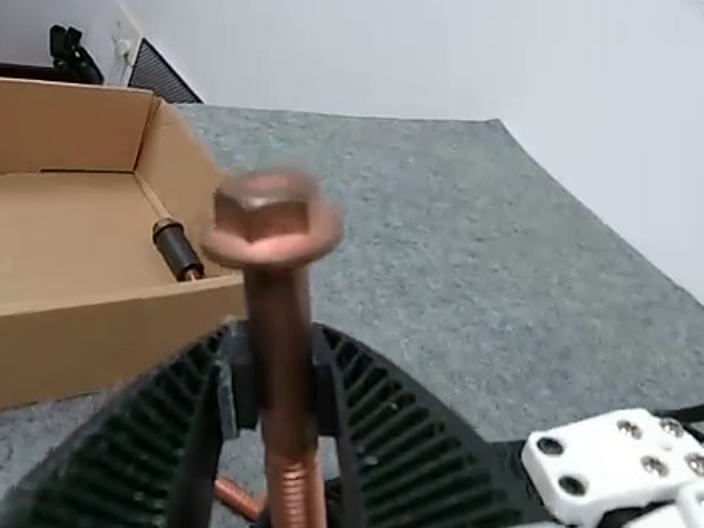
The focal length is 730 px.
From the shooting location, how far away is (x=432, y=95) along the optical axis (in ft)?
2.783

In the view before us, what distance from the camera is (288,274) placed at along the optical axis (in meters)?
0.114

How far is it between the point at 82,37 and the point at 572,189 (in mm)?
1061

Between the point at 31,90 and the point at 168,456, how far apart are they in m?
0.406

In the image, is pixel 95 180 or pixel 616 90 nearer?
pixel 95 180

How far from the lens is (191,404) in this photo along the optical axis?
10.8 centimetres

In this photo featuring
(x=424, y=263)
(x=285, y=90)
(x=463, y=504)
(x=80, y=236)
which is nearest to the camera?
(x=463, y=504)

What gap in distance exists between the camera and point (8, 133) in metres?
0.449

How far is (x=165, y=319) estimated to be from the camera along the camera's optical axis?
0.347 meters

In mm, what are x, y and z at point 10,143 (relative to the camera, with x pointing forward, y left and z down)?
(454, 222, -78)

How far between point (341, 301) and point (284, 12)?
0.621m

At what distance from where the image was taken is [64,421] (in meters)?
0.347

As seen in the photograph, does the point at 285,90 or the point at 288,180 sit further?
the point at 285,90

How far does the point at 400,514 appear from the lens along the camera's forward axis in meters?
0.085

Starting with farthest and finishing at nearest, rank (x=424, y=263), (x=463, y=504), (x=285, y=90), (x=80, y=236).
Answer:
(x=285, y=90) > (x=424, y=263) > (x=80, y=236) > (x=463, y=504)

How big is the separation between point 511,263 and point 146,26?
2.970 ft

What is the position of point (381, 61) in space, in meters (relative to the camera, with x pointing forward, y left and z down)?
(0.888, -0.037, -0.250)

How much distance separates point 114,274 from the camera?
0.439 meters

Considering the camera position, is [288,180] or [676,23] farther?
[676,23]

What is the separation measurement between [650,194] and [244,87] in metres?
0.613

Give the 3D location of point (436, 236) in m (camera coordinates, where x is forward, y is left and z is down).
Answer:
(0.610, -0.070, -0.024)

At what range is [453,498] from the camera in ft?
0.280

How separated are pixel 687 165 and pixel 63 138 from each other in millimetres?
536
